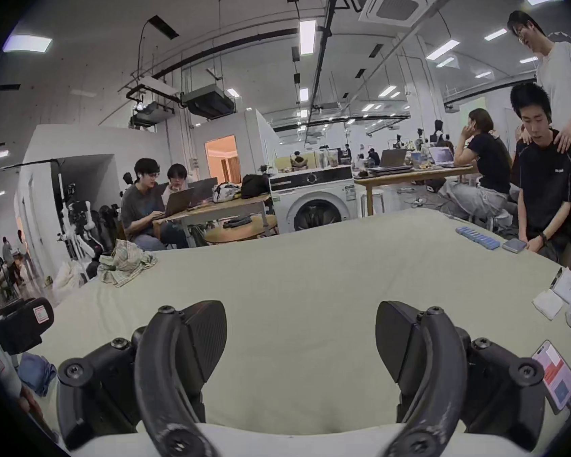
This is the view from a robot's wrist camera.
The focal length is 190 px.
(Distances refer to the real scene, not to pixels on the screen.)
### Could you work out the distance between the spot at x=339, y=159 and the spot at x=280, y=375?
approximately 1.41 m

### Which is at a greater distance from the camera, the spot at x=384, y=97 or the spot at x=339, y=159?
the spot at x=384, y=97

### How far is the spot at x=400, y=89 located from the spot at x=384, y=97?
approximately 0.95 m

### What's the camera-distance offset of the spot at x=346, y=103 beyond the spot at x=400, y=89?
approximately 1.76 m

